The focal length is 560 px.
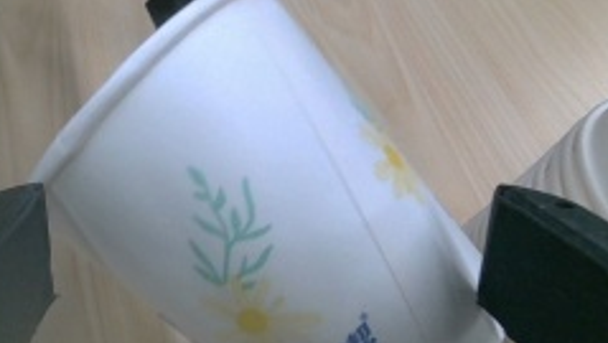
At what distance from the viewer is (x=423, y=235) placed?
3.96 inches

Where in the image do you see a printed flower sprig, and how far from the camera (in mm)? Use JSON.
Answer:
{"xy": [253, 321], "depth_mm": 93}

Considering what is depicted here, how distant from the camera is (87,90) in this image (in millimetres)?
239

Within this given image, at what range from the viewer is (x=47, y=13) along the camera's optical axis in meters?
0.259

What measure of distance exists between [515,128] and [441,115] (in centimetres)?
4.2

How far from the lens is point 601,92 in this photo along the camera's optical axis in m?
0.355

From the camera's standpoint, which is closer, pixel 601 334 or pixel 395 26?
pixel 601 334

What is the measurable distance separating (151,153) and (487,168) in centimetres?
23.0

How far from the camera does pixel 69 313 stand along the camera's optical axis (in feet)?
0.589

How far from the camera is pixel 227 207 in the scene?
87mm

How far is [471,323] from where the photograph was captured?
103 mm

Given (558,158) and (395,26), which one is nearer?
(558,158)

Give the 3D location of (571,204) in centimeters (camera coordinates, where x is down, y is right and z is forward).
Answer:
(0.5, 4.1, 9.4)

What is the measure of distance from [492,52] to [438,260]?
27.4 cm

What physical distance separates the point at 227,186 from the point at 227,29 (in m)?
0.026

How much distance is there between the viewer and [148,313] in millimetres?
189

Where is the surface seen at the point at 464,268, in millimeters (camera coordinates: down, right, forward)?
(18, 28, 105)

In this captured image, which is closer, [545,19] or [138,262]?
[138,262]
